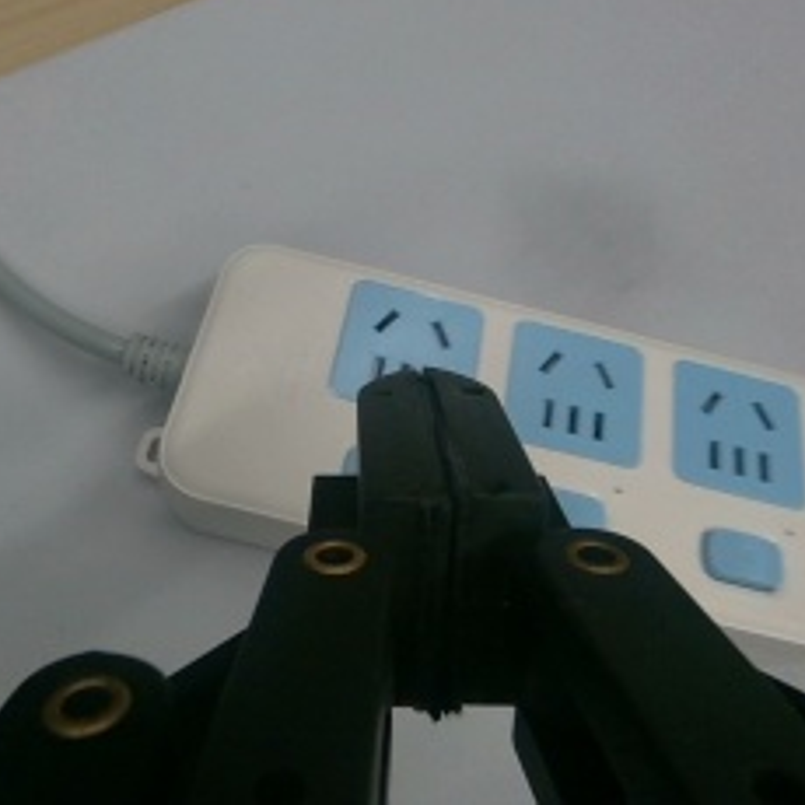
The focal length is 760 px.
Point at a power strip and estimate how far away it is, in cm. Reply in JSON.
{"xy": [687, 446], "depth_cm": 18.4}
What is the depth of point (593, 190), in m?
0.26
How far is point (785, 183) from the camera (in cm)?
27.0
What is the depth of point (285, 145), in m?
0.25
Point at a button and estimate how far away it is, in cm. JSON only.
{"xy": [740, 554], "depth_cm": 17.2}
